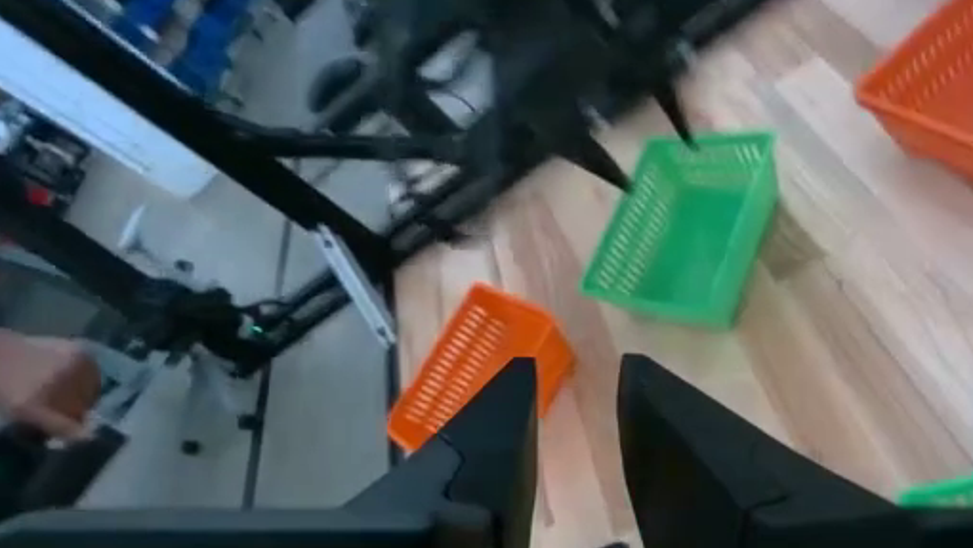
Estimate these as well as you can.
1. how far away is the green basket near (672, 260) from the camera in this shot
Answer in mm. Roughly is fine. Don't use digits.
Five hundred twenty-one millimetres
2. To grasp the green basket near (672, 260), what opening width is needed (mm)? Roughly is fine. Don't use digits.
One hundred sixteen millimetres
